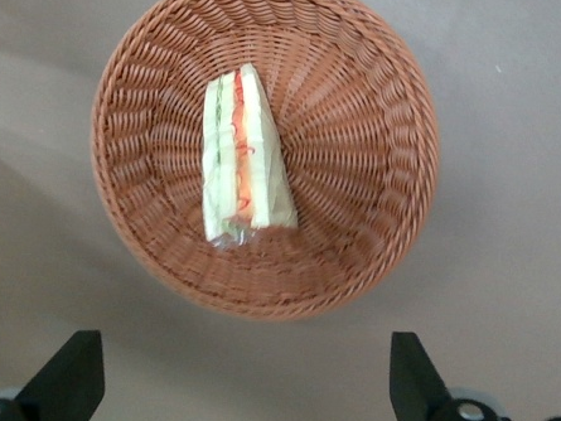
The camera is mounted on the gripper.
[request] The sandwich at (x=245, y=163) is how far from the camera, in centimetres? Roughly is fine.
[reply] 36 centimetres.
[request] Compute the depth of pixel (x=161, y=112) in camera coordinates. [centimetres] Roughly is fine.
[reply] 45 centimetres.
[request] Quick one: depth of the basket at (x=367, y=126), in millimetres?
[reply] 422 millimetres.
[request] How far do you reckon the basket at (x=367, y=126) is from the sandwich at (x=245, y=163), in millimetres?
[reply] 125 millimetres.
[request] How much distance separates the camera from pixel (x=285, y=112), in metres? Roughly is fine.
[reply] 0.42 metres.
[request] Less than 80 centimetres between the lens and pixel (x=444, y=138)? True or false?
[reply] True.
